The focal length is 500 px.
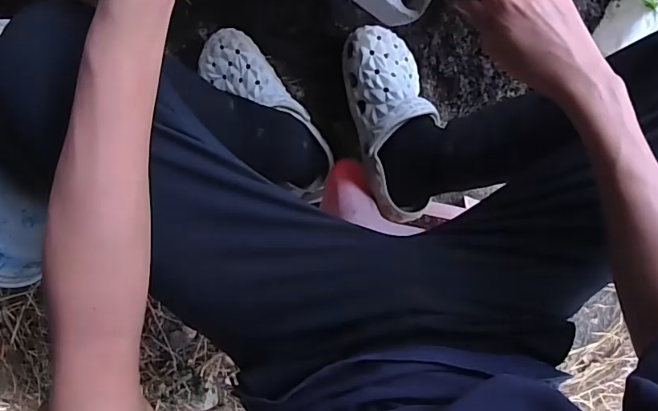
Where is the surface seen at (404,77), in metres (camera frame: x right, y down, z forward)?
(0.106, -0.181, 0.680)

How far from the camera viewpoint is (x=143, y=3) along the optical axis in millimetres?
273

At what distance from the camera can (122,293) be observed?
312mm

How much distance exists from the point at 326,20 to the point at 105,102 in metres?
0.493

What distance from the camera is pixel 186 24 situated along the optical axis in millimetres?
738

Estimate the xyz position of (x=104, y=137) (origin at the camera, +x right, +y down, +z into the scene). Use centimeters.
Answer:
(-14.1, -4.0, 28.5)

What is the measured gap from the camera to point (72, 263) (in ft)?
0.957

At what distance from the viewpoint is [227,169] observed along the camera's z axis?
0.407 metres

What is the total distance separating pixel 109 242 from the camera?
11.77 inches

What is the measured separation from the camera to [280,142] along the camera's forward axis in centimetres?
62.2

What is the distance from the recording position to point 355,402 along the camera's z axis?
0.426 meters

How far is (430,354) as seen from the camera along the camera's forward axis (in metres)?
0.421

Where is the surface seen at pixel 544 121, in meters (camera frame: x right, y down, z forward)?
(0.237, -0.092, 0.505)
